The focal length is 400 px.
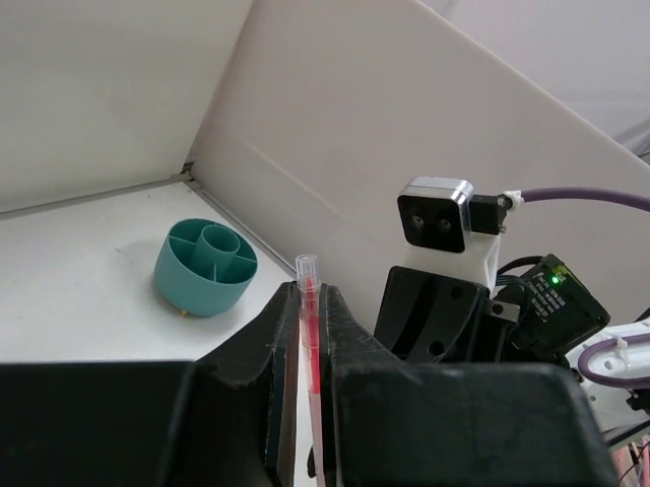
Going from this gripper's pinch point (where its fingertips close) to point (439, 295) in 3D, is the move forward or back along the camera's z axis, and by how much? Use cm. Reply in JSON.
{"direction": "forward", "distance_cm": 7.8}

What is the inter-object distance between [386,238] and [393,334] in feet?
1.952

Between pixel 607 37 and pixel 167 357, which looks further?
pixel 607 37

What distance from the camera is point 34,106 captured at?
20.57 inches

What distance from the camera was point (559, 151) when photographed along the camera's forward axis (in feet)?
2.073

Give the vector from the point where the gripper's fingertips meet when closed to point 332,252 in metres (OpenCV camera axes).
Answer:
(0.016, -0.010, 0.719)

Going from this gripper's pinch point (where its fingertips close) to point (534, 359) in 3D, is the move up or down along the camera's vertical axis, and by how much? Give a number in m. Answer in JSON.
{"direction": "down", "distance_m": 0.060}

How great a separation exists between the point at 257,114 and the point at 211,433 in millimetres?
854

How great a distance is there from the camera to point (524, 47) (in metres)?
1.349

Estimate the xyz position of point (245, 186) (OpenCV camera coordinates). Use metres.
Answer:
(-0.188, -0.144, 0.905)

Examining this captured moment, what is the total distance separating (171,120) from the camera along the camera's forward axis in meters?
0.759

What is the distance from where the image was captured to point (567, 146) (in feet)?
2.051

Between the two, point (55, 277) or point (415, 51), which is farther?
point (415, 51)

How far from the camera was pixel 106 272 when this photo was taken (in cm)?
60.2

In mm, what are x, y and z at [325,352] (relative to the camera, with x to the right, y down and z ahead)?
(-1, 22, 84)

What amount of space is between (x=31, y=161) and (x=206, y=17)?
35.6cm

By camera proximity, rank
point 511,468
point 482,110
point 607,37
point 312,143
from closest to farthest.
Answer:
1. point 511,468
2. point 482,110
3. point 312,143
4. point 607,37

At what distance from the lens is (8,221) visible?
57.5 centimetres

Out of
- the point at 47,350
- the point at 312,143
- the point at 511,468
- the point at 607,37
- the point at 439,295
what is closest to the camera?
the point at 511,468

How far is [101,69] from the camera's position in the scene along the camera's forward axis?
566 millimetres

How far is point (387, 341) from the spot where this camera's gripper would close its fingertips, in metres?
0.087

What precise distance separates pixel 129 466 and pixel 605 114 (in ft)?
5.481

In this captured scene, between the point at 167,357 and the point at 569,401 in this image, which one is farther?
the point at 167,357

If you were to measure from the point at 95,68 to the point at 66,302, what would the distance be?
0.331m

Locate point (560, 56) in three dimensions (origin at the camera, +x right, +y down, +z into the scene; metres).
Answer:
(0.776, -0.645, 1.313)

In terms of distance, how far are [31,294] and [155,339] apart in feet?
0.543

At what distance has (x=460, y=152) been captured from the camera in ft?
2.278
